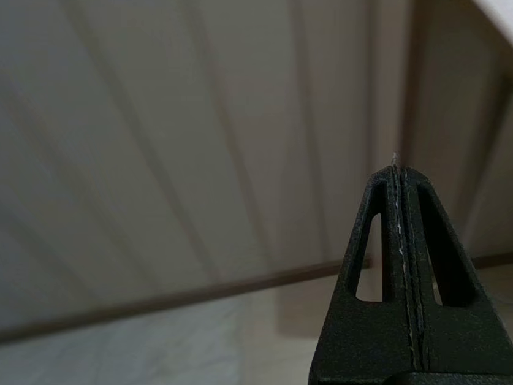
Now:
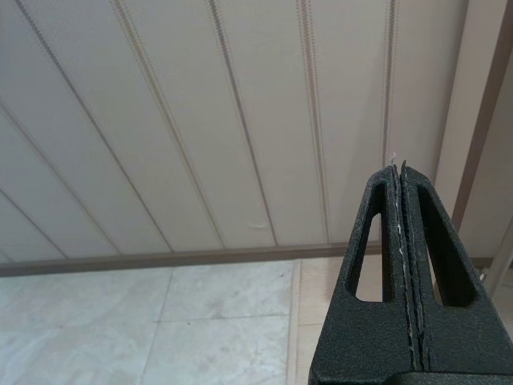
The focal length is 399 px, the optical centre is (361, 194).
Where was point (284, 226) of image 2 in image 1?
[220, 261]
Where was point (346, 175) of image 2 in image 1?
[280, 203]
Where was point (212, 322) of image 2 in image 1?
[155, 379]
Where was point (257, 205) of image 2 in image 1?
[188, 246]
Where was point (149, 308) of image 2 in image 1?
[79, 375]
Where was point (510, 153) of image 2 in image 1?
[445, 162]
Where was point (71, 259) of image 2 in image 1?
out of view
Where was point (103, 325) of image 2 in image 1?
out of view
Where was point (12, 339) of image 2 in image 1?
out of view
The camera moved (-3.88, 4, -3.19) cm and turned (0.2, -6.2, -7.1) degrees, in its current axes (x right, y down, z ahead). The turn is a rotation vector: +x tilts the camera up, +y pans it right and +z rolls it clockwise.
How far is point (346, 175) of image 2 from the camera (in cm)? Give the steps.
Same point in image 1: (280, 203)
Lens distortion: small
Without the rotation = (280, 203) rotated by (-0.2, 6.2, 7.1) degrees = (323, 197)
Shift in x = 323 - 346 = -23 px
Pixels from centre = 323 - 361 = -38 px
Depth = (focal length * move right - pixels from centre * move ahead) / shift = (399 * (-3.88) - (-38) * (-3.19)) / (-23) = (-1548.12 - 121.22) / (-23) = -1669.34 / (-23) = 72.6 cm
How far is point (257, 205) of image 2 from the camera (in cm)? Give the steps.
Same point in image 1: (188, 246)
Lens distortion: small
Without the rotation = (188, 246) rotated by (-0.2, 6.2, 7.1) degrees = (232, 227)
Shift in x = 232 - 257 = -25 px
Pixels from centre = 232 - 361 = -129 px
Depth = (focal length * move right - pixels from centre * move ahead) / shift = (399 * (-3.88) - (-129) * (-3.19)) / (-25) = (-1548.12 - 411.51) / (-25) = -1959.63 / (-25) = 78.4 cm
